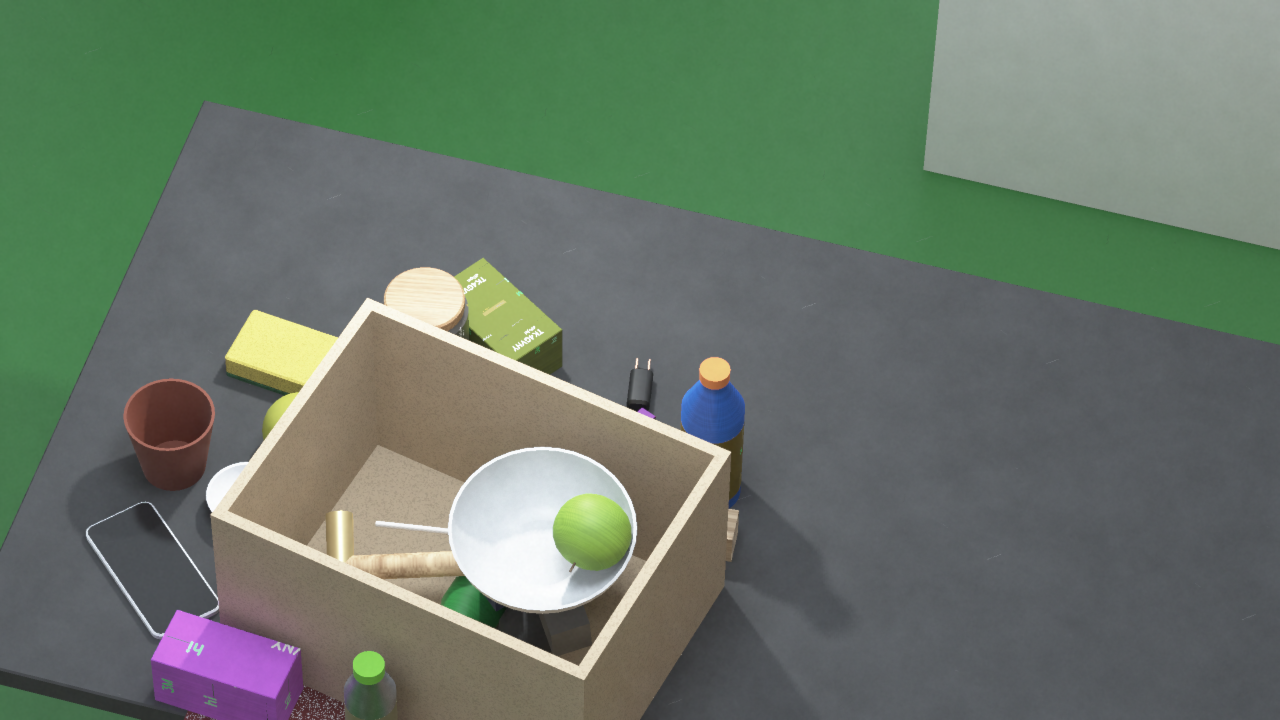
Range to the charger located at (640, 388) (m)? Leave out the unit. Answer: 4.92
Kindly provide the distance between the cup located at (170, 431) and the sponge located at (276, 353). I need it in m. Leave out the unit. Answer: 0.14
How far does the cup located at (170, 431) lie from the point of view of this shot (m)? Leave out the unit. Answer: 4.88
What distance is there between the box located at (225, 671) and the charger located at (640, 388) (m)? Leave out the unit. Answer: 0.56
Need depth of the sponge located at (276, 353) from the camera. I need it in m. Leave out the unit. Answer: 4.93
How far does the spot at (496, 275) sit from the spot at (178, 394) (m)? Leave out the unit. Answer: 0.36
